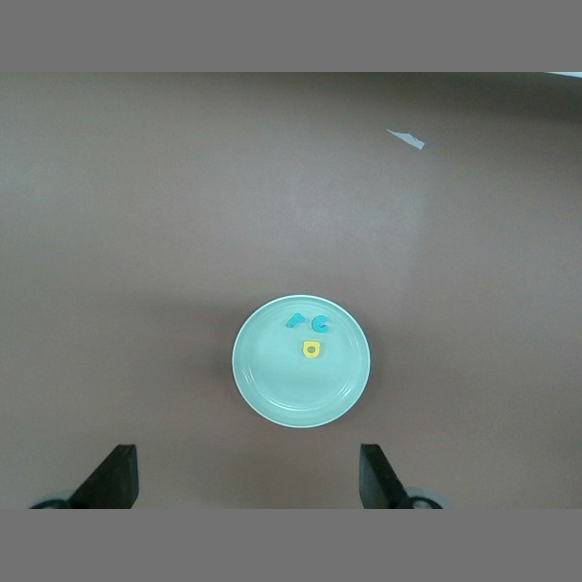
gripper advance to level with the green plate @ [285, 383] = 40.0 centimeters
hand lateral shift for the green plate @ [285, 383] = 2.8 centimeters to the right
